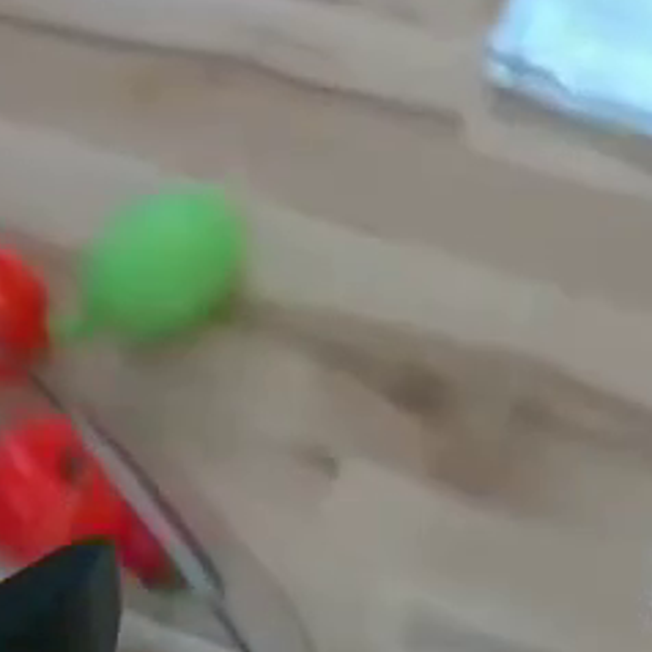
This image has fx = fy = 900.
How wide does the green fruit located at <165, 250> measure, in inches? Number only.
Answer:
2.3
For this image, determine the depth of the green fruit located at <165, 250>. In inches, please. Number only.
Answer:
13.2
